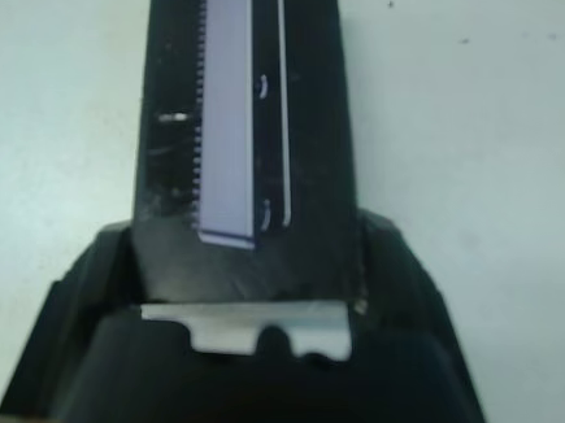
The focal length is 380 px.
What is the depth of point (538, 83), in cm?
14.8
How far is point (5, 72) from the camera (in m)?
0.148
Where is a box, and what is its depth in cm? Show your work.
Position in the image: (246, 217)
Edge pixels: (142, 121), (348, 121)
Size in the image = 348 - 142 = 206 px
Real size ≈ 5.6 cm
Depth = focal length · real size / size in the image = 380 · 5.6 / 206 = 10.3 cm
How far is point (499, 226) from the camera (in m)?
0.143
